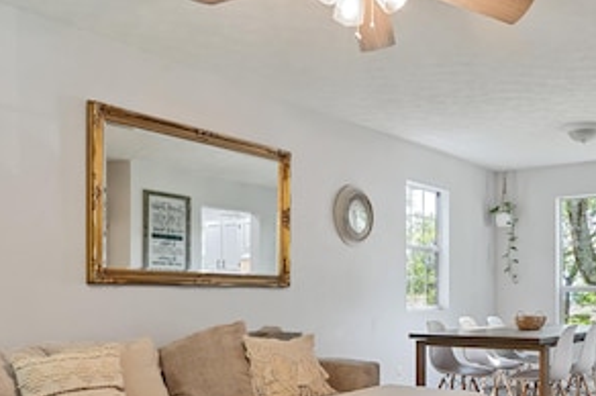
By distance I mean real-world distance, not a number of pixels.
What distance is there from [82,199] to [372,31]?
202cm

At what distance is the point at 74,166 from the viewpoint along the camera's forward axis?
13.3ft

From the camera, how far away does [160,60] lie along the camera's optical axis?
14.9 ft

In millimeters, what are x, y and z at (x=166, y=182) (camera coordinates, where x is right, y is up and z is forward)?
(-793, 80, 4505)

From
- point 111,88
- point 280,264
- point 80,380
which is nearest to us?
point 80,380

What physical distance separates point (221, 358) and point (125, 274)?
2.45ft

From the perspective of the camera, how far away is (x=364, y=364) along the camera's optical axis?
4.36 meters

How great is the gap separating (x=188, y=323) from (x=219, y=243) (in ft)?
1.89

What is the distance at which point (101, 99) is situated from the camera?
4216 millimetres

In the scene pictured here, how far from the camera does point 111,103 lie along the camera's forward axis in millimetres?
4265

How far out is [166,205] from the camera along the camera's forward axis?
14.7ft

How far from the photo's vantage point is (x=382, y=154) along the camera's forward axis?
6308mm

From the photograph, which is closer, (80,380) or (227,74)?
(80,380)

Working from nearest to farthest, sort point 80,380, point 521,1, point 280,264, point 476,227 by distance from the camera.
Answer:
point 521,1, point 80,380, point 280,264, point 476,227

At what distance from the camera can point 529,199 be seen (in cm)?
783

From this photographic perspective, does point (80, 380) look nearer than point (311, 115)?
Yes

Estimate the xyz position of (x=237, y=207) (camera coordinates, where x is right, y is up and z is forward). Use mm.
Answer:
(-394, -75, 4900)

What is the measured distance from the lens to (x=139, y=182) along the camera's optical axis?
4.35 metres

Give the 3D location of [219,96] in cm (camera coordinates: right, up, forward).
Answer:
(-50, 65, 486)

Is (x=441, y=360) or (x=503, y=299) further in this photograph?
(x=503, y=299)

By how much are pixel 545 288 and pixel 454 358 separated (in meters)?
2.39

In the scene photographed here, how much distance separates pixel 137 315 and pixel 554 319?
502 centimetres

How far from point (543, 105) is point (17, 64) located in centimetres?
351
